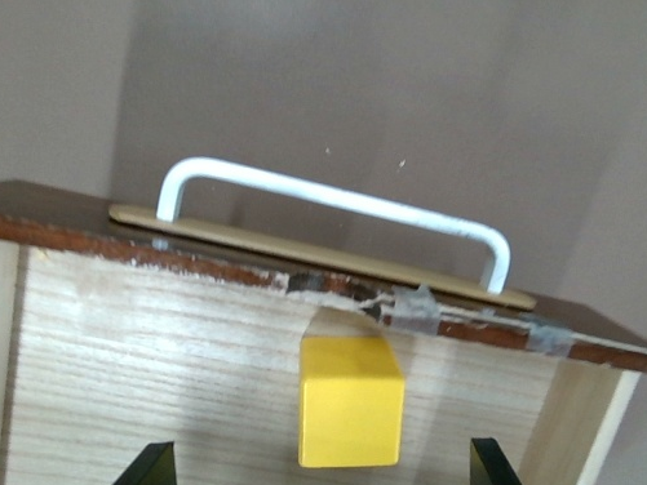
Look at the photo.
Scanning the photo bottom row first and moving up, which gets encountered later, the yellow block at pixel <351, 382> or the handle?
the handle
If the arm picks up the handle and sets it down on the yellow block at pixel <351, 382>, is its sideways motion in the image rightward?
yes
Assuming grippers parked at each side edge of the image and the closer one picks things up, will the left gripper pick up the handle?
yes
